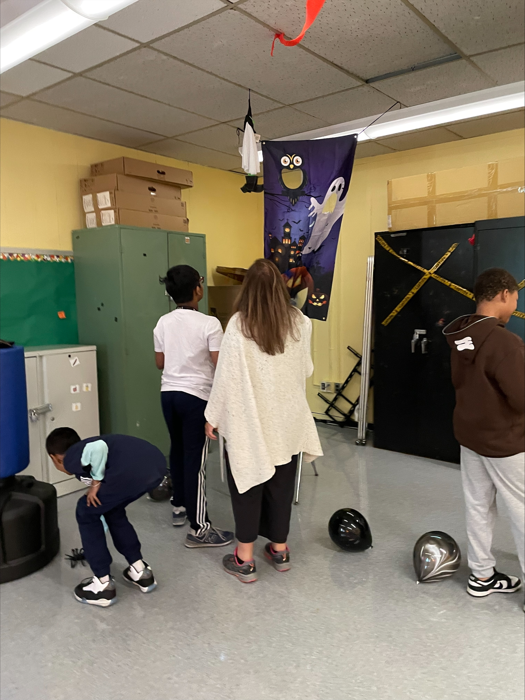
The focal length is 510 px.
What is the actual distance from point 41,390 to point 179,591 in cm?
182

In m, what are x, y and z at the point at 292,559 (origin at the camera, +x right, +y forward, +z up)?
(0.16, 2.72, -1.11)

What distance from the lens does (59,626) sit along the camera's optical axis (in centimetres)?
222

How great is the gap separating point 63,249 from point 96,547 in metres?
2.65

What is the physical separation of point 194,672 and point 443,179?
3814 millimetres

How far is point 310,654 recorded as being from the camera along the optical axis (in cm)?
200

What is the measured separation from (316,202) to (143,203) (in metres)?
1.64

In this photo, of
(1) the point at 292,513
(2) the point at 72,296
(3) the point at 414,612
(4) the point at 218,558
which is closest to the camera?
(3) the point at 414,612

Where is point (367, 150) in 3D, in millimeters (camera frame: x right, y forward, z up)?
(997, 4855, 1884)

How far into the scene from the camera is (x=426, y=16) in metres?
2.57

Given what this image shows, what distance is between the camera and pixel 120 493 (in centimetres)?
226

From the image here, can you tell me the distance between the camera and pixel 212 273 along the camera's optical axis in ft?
18.0

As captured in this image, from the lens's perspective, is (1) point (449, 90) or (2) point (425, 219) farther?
(2) point (425, 219)

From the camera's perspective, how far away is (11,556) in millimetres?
2586

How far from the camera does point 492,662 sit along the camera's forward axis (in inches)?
76.0

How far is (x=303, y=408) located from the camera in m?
2.49

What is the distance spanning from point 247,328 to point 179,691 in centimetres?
143

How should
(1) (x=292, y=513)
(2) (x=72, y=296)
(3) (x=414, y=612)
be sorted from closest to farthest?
1. (3) (x=414, y=612)
2. (1) (x=292, y=513)
3. (2) (x=72, y=296)

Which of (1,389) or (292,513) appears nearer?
(1,389)

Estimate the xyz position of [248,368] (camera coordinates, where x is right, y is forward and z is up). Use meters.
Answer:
(-0.07, 2.34, -0.09)

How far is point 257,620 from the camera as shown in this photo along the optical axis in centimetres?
222

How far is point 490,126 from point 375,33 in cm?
192
